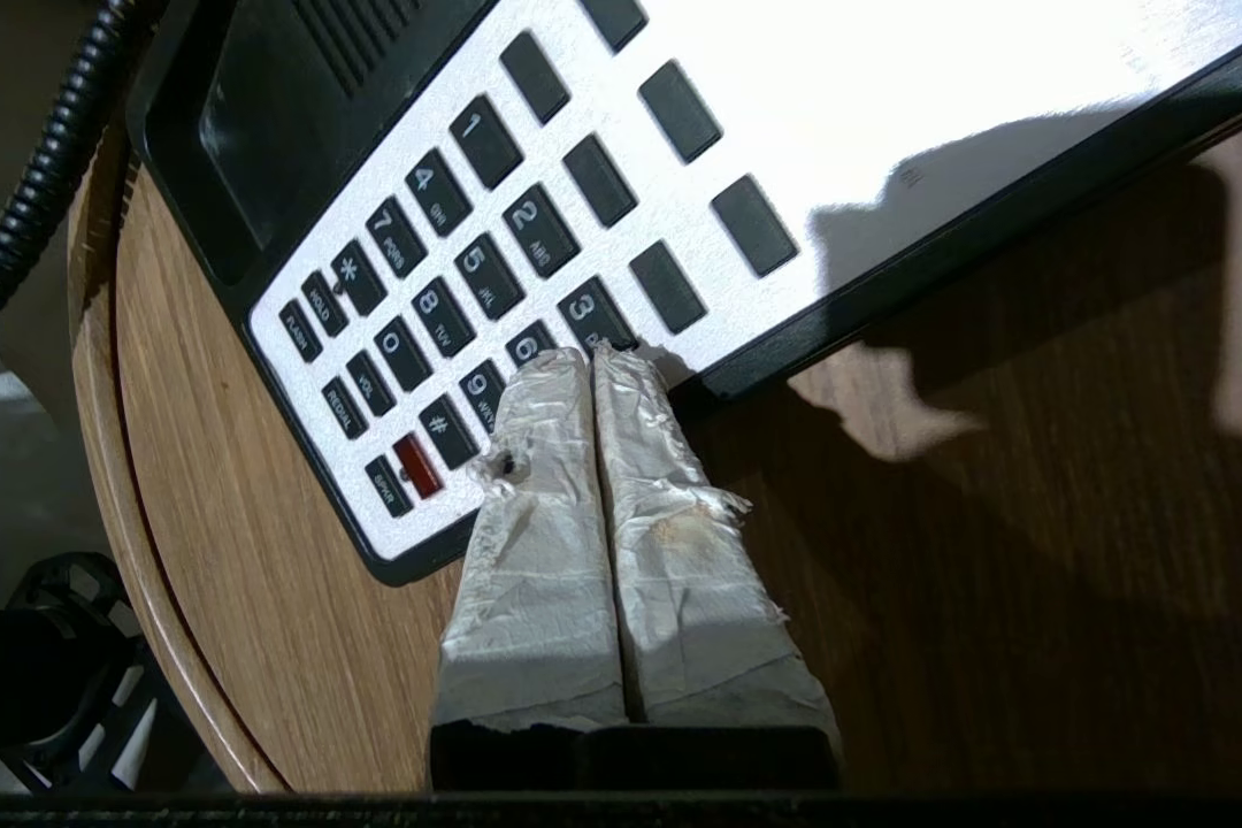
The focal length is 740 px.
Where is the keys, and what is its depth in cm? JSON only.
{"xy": [473, 271], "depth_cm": 14.5}
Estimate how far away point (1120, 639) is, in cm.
14.0
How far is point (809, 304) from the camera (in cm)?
11.2
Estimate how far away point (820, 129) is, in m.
0.105
